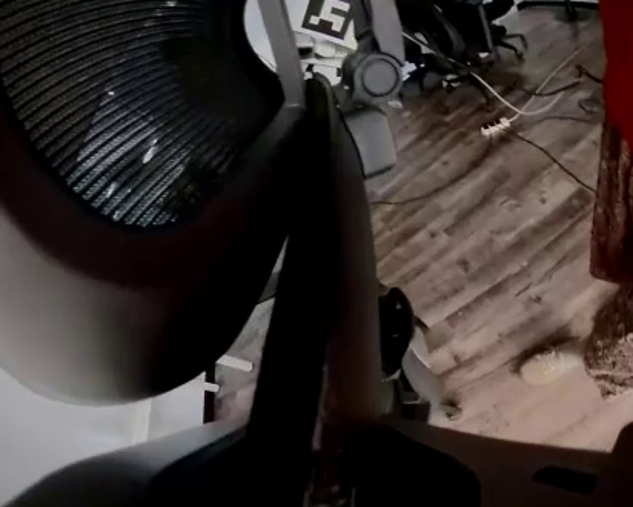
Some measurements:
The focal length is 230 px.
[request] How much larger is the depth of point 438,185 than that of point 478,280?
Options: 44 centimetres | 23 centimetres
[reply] 44 centimetres
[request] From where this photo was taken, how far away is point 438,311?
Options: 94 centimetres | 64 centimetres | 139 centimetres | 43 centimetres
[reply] 94 centimetres
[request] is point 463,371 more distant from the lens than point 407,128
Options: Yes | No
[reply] No
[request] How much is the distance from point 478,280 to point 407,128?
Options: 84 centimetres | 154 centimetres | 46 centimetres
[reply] 154 centimetres
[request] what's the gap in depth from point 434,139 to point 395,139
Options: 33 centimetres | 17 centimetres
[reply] 33 centimetres
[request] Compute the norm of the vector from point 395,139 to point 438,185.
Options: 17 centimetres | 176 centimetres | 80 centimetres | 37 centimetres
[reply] 80 centimetres
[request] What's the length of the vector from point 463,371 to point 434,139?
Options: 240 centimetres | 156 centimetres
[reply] 156 centimetres
